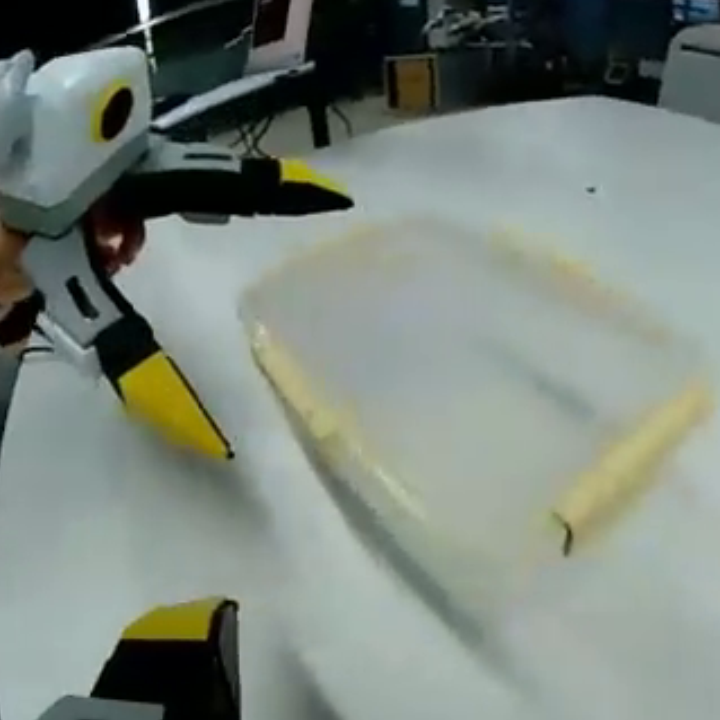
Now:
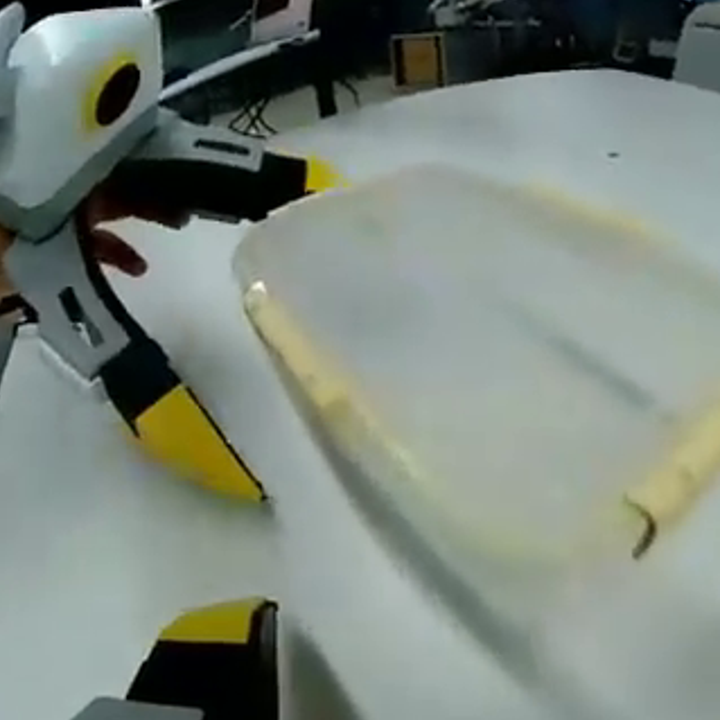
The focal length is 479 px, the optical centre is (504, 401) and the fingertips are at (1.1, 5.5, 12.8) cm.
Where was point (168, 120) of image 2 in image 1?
[158, 143]
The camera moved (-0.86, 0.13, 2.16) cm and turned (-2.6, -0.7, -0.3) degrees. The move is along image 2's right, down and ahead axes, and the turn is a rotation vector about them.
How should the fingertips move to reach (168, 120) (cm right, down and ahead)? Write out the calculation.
Match in image 1: (158, 143)
Lens distortion: too large to triangulate
Depth by eye ≈ 14.5 cm
Right of the camera ≈ -14.9 cm
Down from the camera ≈ -12.4 cm
From the fingertips = (right, down, depth) − fingertips = (-14.9, -12.4, 14.5) − (1.1, 5.5, 12.8) = (-16.0, -17.9, 1.7) cm
Between the fingers? no
